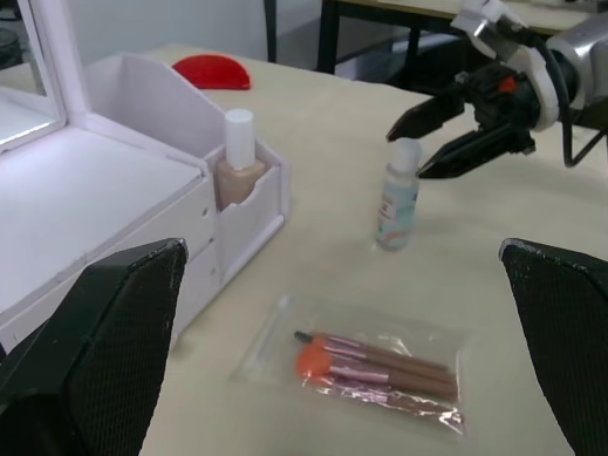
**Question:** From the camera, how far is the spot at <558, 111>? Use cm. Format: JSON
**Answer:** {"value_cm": 35.6}

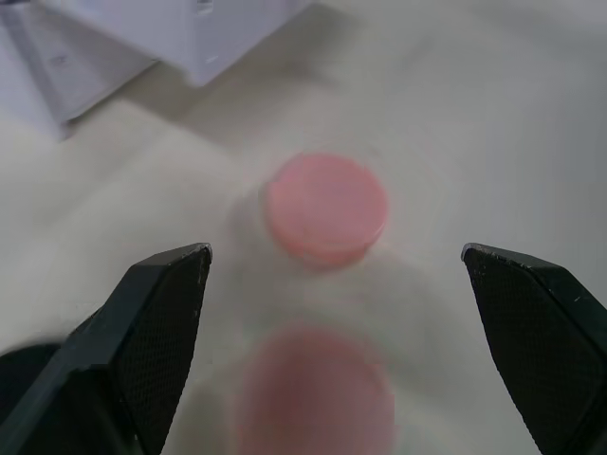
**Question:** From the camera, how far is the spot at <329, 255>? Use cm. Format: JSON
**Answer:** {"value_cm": 16.6}

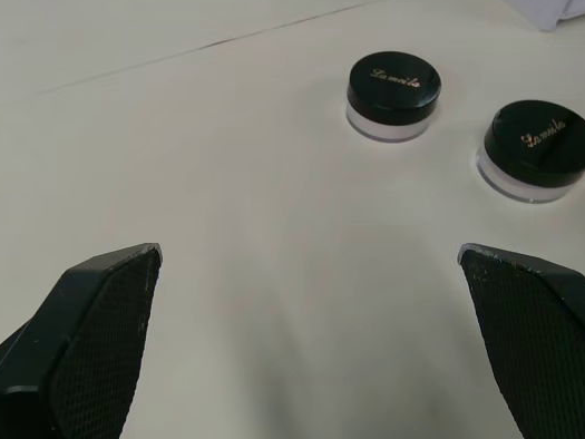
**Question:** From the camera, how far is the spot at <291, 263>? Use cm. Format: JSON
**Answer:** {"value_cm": 22.1}

